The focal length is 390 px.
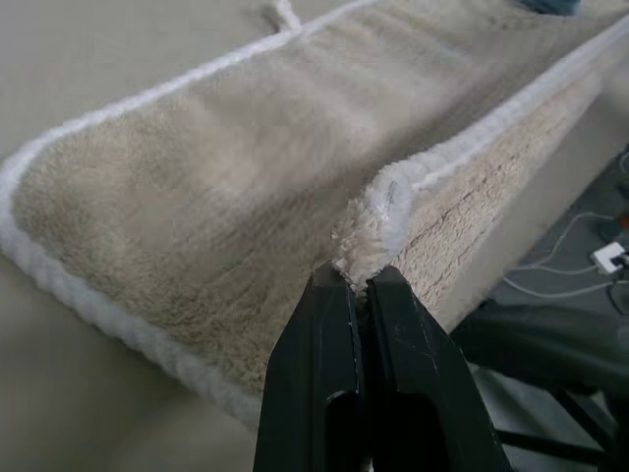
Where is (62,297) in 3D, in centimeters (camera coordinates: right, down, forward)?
(-8.4, 2.0, 12.8)

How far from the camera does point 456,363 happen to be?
63 mm

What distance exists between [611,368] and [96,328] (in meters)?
0.48

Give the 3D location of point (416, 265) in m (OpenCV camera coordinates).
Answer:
(0.032, 0.009, 0.121)

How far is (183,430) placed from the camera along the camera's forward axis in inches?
4.65

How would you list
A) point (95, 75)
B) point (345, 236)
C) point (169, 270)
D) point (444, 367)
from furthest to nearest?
point (95, 75)
point (169, 270)
point (345, 236)
point (444, 367)

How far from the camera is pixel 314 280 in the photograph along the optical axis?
0.260ft

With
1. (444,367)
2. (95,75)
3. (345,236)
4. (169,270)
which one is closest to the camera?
(444,367)

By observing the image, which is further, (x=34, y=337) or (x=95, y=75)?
(x=95, y=75)

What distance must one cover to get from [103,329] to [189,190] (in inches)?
2.26

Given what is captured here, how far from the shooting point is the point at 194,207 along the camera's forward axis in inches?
5.44

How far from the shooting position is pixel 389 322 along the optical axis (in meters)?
0.07

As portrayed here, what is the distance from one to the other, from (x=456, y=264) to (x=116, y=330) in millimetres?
115

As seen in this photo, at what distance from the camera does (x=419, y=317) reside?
2.75 inches

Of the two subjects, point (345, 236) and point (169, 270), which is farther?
point (169, 270)

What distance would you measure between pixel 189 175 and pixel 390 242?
0.10 m

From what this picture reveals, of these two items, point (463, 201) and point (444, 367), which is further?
point (463, 201)

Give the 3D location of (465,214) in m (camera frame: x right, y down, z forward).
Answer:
(0.054, -0.008, 0.138)

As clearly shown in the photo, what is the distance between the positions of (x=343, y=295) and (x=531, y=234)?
0.17 metres

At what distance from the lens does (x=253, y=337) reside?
0.366 ft

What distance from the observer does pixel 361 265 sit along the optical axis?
0.08 m

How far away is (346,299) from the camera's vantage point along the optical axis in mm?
74

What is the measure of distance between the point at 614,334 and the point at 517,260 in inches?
13.73
